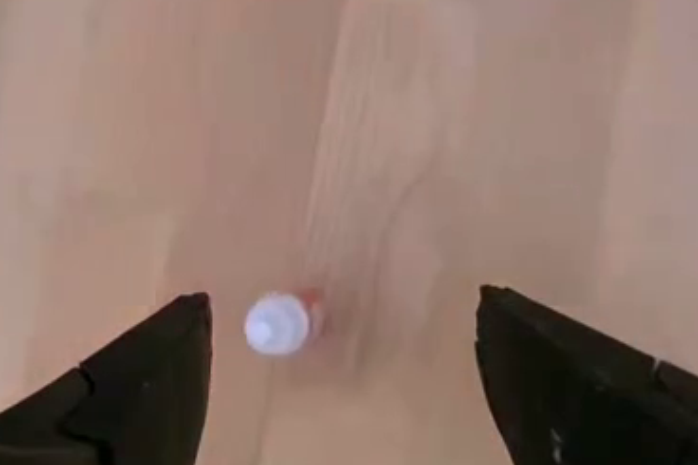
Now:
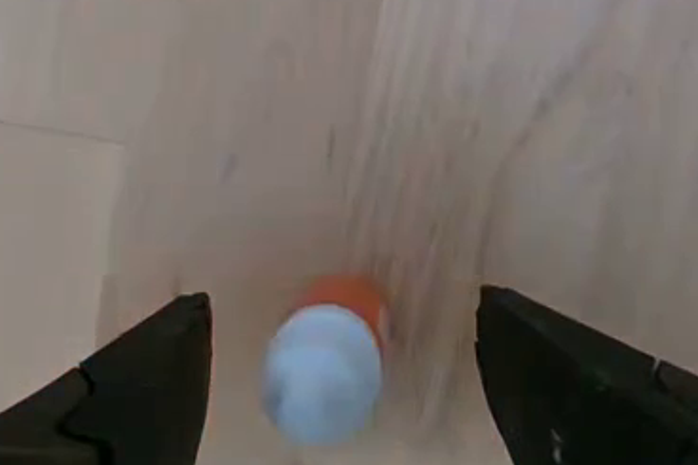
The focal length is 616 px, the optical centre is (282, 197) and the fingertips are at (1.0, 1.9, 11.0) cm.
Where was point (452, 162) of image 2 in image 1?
[357, 226]
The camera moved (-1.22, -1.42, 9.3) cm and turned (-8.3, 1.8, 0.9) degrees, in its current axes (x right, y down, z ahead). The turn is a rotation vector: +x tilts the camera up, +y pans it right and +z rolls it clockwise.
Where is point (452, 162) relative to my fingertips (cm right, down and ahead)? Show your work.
Same point in image 1: (357, 226)
Lens distortion: small
With the camera's turn undone = (357, 226) rotated by (8.3, -1.8, -0.9) degrees = (337, 136)
Disparity in x = 337 - 452 = -115 px
Pixels from centre = 337 - 282 = 55 px
Depth = (focal length * move right - pixels from centre * move ahead) / disparity = (616 * (-1.22) - 55 * 9.3) / (-115) = (-751.52 - 511.5) / (-115) = -1263.02 / (-115) = 11.0 cm
Right of the camera = (x - centre x) * depth / focal length = (452 - 282) * 11.0 / 616 = 3.0 cm
Down from the camera = (y - centre y) * depth / focal length = (162 - 197) * 11.0 / 616 = -0.6 cm
Offset = (right, down, depth) - fingertips = (3.0, -0.6, 11.0) - (1.0, 1.9, 11.0) = (2.0, -2.5, 0.0) cm
Would the fingertips close on that exact spot? no
